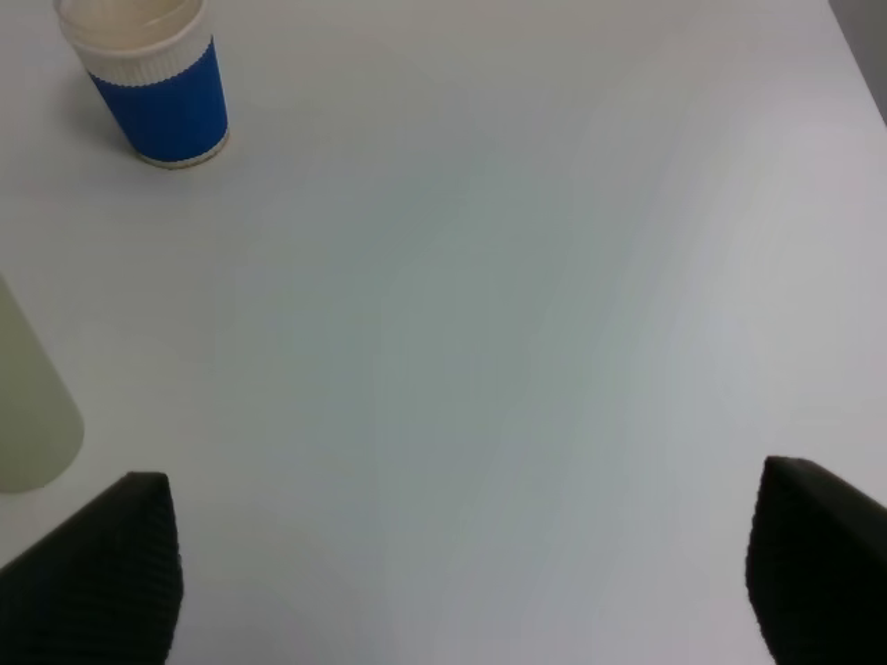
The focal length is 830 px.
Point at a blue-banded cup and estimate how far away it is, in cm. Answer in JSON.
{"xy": [150, 83], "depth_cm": 42.7}
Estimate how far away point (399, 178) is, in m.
0.482
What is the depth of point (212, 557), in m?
0.352
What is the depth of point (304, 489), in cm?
36.8
